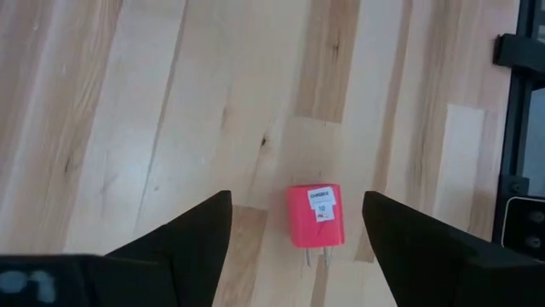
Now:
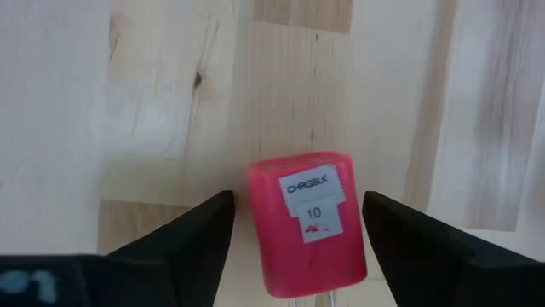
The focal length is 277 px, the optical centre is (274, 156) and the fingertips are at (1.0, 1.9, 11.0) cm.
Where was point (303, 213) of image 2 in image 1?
[317, 208]
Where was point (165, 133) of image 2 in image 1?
[243, 168]
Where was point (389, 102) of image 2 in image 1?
[360, 159]
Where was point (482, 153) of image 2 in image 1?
[410, 192]
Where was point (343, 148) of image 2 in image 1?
[336, 181]
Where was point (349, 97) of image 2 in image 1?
[340, 155]
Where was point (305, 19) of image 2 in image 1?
[320, 115]
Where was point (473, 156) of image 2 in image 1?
[405, 193]
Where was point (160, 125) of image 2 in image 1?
[241, 164]
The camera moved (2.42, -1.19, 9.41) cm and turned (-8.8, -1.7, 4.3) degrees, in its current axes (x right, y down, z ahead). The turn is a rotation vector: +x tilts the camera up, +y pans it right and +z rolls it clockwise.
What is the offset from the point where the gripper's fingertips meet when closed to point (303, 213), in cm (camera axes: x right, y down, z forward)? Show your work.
Same point in image 1: (317, 208)
Lens distortion: small
Without the rotation = (317, 208) rotated by (8.8, 1.7, -4.3) degrees = (327, 161)
Shift in y = 161 - 213 = -52 px
Pixels from centre = 161 - 156 = 5 px
Depth = (focal length · move down - pixels from centre · move ahead) / shift = (277 · (-1.19) - 5 · 9.41) / (-52) = (-329.63 - 47.05) / (-52) = -376.68 / (-52) = 7.2 cm
Right of the camera = (x - centre x) · depth / focal length = (303 - 274) · 7.2 / 277 = 0.8 cm
Down from the camera = (y - centre y) · depth / focal length = (213 - 156) · 7.2 / 277 = 1.5 cm
Offset = (right, down, depth) - fingertips = (0.8, 1.5, 7.2) - (1.0, 1.9, 11.0) = (-0.2, -0.4, -3.8) cm
Is that point where the fingertips would close? maybe
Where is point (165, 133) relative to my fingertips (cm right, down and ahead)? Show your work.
Same point in image 1: (243, 168)
Lens distortion: small
Without the rotation = (243, 168) rotated by (8.8, 1.7, -4.3) degrees = (251, 127)
Shift in x = 251 - 165 = 86 px
Pixels from centre = 251 - 274 = -23 px
Depth = (focal length · move right - pixels from centre · move ahead) / shift = (277 · 2.42 - (-23) · 9.41) / 86 = (670.34 - (-216.43)) / 86 = 886.77 / 86 = 10.3 cm
Right of the camera = (x - centre x) · depth / focal length = (165 - 274) · 10.3 / 277 = -4.1 cm
Down from the camera = (y - centre y) · depth / focal length = (133 - 156) · 10.3 / 277 = -0.9 cm
Offset = (right, down, depth) - fingertips = (-4.1, -0.9, 10.3) - (1.0, 1.9, 11.0) = (-5.1, -2.8, -0.7) cm
Is that point where the fingertips would close? no
